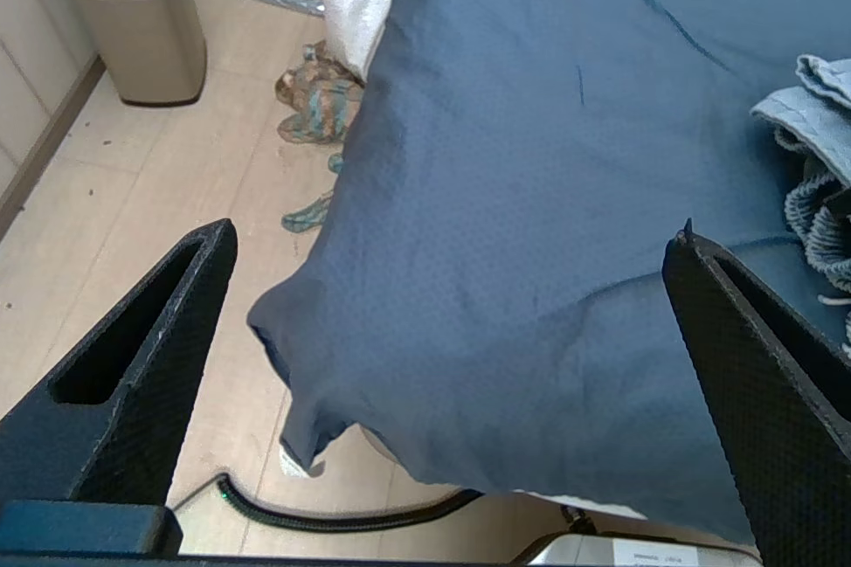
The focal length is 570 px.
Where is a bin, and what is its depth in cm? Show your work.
Position in the image: (138, 9)
Edge pixels: (90, 29), (194, 3)
Size in the image = √((194 − 90)² + (29 − 3)²) = 107 px
True size ≈ 19.7 cm
Depth = focal length × true size / size in the image = 570 × 19.7 / 107 = 104.9 cm
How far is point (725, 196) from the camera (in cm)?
44.4
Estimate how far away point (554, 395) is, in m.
0.381
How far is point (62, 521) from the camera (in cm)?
6.1
